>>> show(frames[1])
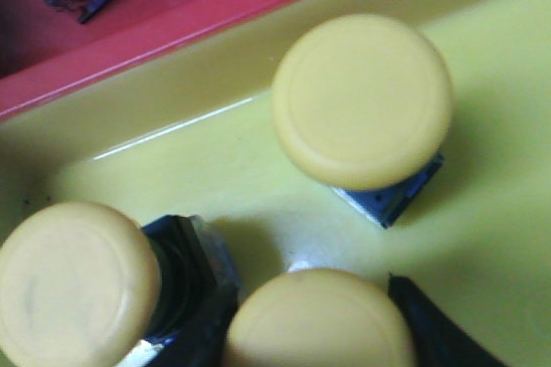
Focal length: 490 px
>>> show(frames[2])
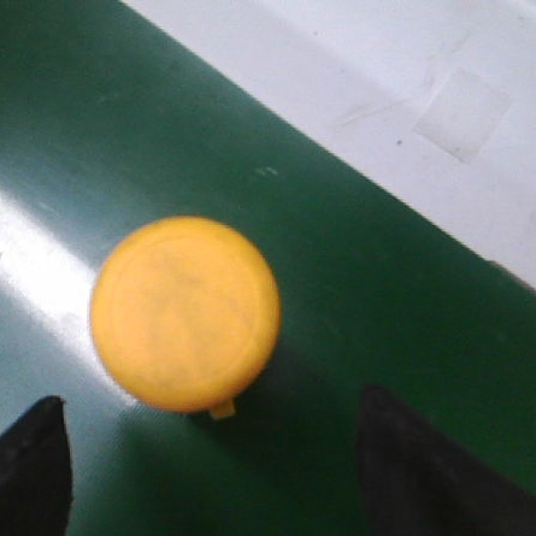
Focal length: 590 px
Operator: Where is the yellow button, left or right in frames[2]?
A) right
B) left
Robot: B) left
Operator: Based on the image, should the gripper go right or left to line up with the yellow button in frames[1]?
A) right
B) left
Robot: B) left
